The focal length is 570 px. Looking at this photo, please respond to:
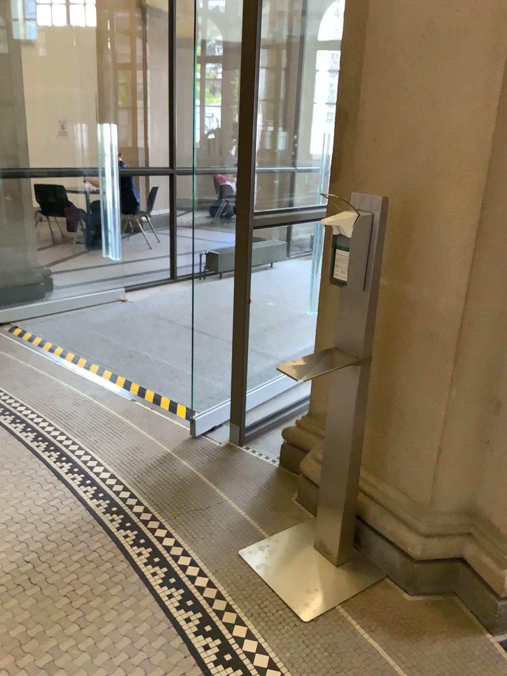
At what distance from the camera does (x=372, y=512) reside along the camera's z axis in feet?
6.98

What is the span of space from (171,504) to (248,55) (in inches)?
75.1

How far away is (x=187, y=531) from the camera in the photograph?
226 centimetres

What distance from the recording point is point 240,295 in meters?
2.64

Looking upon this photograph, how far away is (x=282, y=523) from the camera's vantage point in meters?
2.32

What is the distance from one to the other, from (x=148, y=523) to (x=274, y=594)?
0.62 m

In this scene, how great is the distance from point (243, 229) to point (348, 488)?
1.20m

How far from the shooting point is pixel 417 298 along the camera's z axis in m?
1.88

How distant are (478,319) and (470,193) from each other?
389 mm

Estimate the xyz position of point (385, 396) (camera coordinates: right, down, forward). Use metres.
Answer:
(0.48, 0.22, 2.07)

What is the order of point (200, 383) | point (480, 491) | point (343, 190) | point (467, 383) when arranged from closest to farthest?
point (467, 383), point (480, 491), point (343, 190), point (200, 383)

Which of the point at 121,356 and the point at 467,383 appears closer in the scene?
the point at 467,383

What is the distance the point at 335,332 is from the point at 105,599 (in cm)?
119

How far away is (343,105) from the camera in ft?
7.20

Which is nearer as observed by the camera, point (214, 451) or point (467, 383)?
point (467, 383)

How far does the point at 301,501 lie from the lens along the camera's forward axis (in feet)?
8.04

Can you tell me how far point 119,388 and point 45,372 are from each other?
1.82 feet

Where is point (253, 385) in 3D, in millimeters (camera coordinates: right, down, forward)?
(-7, 314, 3590)

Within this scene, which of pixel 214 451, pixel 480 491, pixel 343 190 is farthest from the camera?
pixel 214 451

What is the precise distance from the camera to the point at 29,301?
490cm

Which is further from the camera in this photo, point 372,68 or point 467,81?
point 372,68

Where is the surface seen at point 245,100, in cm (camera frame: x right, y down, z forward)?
(-4, -99, 237)

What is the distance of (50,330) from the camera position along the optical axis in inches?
173
